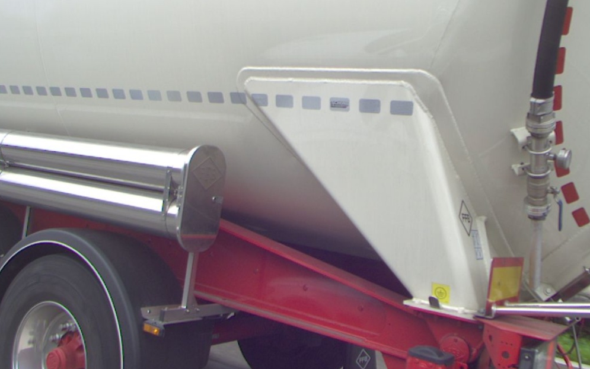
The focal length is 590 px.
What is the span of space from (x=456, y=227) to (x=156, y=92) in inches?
60.3

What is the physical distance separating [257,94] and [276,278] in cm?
90

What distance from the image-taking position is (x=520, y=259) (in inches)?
78.8

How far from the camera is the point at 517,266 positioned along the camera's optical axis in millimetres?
2037

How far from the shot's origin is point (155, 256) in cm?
332

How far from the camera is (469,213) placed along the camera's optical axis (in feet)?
7.23

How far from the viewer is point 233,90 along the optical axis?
2445 millimetres

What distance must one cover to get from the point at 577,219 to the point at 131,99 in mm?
2062

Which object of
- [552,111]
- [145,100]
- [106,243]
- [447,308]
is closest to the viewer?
[552,111]

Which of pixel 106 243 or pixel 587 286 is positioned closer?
pixel 587 286

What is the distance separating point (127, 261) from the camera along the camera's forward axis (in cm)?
339

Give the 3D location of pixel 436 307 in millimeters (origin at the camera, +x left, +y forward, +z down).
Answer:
(-942, 3854, 785)

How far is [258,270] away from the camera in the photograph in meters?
2.85

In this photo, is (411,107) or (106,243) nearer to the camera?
(411,107)

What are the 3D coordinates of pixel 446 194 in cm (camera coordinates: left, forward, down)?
(-58, 221, 4)

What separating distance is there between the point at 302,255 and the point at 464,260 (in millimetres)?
1975

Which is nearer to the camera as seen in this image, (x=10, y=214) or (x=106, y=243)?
(x=10, y=214)

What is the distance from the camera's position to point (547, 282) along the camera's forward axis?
6.37 ft

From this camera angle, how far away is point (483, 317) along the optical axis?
3648mm

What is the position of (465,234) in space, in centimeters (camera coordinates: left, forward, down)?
(-67, 227, 19)

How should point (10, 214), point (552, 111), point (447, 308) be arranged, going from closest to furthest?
point (552, 111), point (10, 214), point (447, 308)

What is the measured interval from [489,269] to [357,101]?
2.72 feet

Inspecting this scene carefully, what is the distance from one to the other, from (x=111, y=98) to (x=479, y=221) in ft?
6.34
